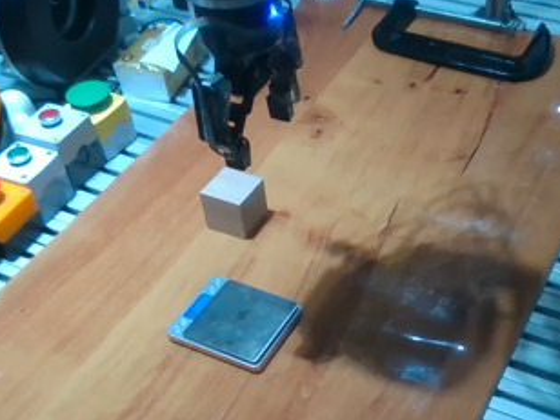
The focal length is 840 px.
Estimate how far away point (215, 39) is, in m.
0.727
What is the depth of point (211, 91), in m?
0.733
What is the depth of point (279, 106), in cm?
86.3
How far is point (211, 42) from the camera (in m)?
0.733
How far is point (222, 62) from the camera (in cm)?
74.2
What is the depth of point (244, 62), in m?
0.755
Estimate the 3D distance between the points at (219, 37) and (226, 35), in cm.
0.8
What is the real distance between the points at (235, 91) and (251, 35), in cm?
5.9
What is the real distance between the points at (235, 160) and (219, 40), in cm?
11.8
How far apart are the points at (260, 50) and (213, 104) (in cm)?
6.3
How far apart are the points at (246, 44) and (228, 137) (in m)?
0.085
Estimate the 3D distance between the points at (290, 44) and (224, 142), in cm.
13.2
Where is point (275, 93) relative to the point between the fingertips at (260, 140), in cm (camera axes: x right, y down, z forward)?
1.4, -4.9, 0.5
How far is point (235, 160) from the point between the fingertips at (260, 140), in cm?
5.7
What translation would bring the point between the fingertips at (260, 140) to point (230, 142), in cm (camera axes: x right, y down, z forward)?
-2.0, 1.5, -6.5
